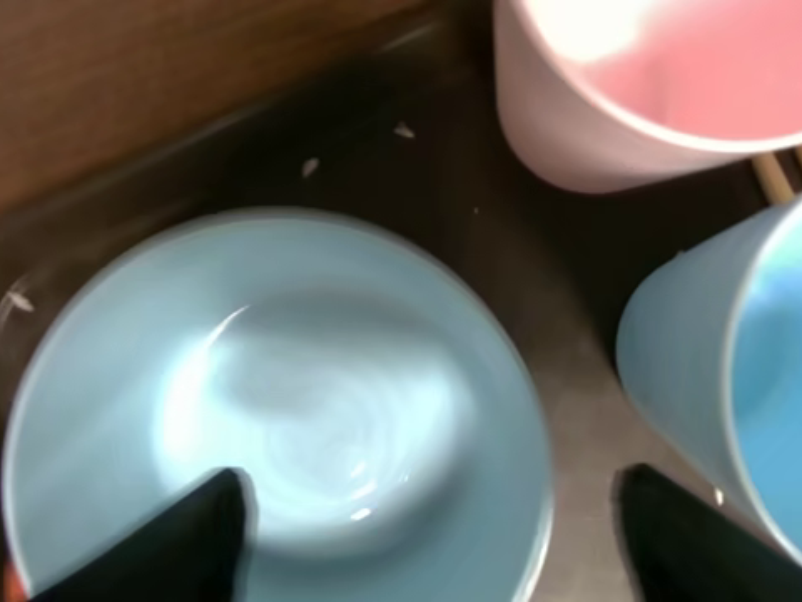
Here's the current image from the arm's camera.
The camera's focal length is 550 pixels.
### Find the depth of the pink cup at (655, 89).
Looks like 0.165m.

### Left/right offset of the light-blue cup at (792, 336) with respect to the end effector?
Estimate: 0.104m right.

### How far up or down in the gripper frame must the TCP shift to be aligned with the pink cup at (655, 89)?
It's 0.058m up in the gripper's frame.

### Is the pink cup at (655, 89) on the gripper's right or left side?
Going by the photo, right.

